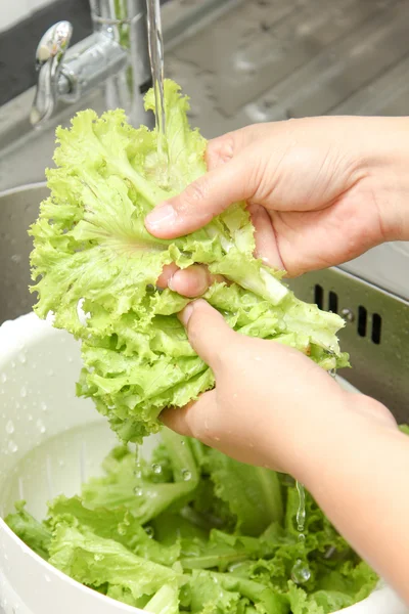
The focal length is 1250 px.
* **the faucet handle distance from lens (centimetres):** 95
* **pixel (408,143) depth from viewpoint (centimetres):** 79
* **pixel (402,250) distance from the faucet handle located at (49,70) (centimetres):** 30
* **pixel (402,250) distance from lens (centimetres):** 94
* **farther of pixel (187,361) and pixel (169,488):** pixel (169,488)
